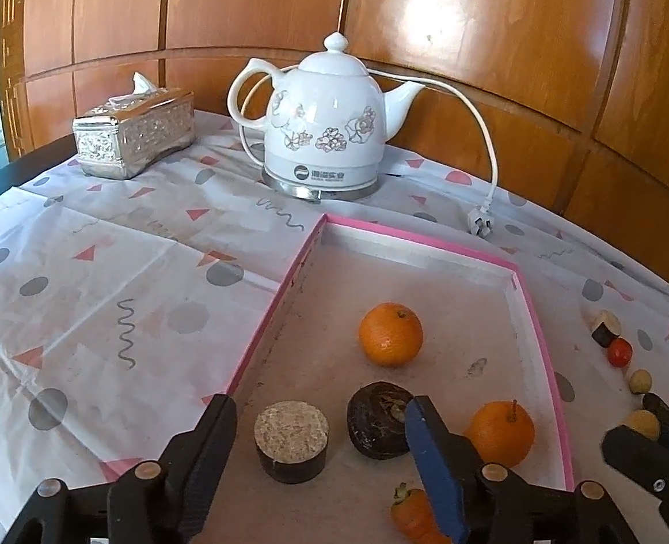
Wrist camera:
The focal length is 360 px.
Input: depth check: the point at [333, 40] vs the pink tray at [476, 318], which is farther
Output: the point at [333, 40]
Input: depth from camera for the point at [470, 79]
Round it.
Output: 43 centimetres
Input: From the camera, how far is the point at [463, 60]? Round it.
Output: 41 centimetres
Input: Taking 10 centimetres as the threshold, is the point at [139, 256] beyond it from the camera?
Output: yes
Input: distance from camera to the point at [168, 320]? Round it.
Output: 23 centimetres
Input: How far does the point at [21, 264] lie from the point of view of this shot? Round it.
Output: 25 centimetres
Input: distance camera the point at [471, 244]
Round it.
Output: 35 centimetres
